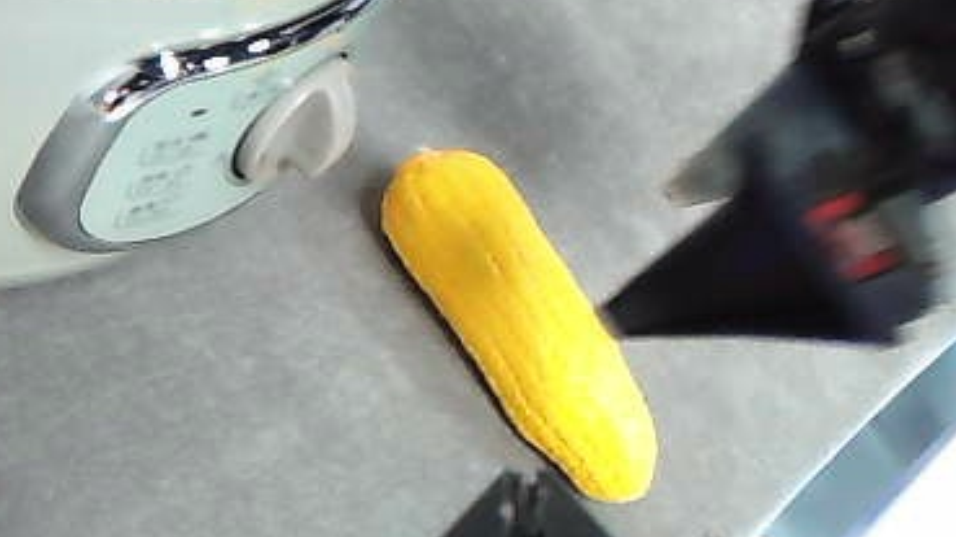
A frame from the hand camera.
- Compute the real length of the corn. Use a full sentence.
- Tip to tip, the corn measures about 13.7 cm.
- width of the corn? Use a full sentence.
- The corn has a width of 4.3 cm.
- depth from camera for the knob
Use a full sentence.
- From the lens, the knob is about 30.8 cm away.
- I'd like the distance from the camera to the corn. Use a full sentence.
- Measured from the camera, the corn is 38.5 cm away.
